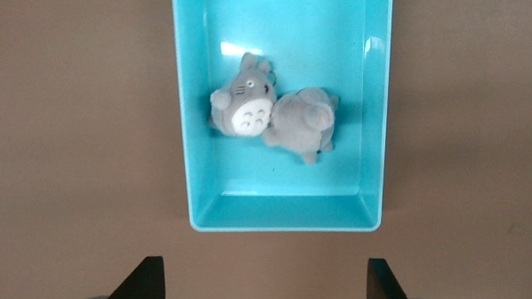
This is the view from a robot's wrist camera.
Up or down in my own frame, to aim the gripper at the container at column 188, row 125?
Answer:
up
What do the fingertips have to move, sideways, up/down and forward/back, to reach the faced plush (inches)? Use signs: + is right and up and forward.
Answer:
-1.8, +3.6, +10.7
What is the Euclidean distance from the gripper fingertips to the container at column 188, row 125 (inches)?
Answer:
11.5
